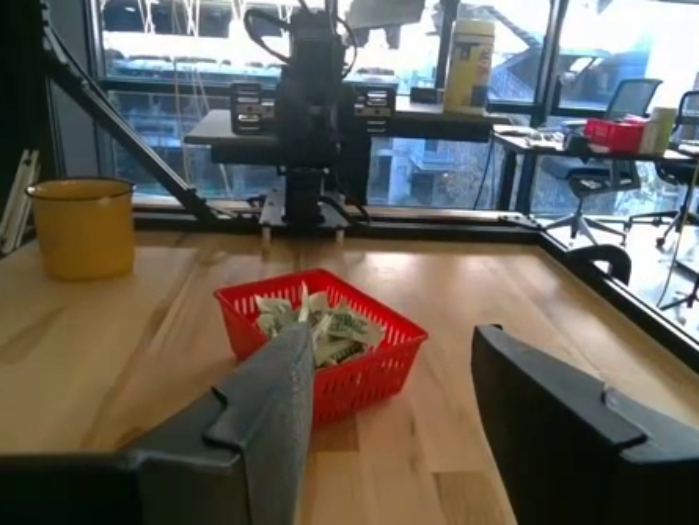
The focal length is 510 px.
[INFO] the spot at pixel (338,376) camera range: 0.34 m
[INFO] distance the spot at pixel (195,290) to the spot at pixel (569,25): 3.52 m
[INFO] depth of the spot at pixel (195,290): 0.55 m
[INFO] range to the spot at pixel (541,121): 3.38 m
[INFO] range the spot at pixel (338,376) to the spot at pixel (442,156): 2.89 m
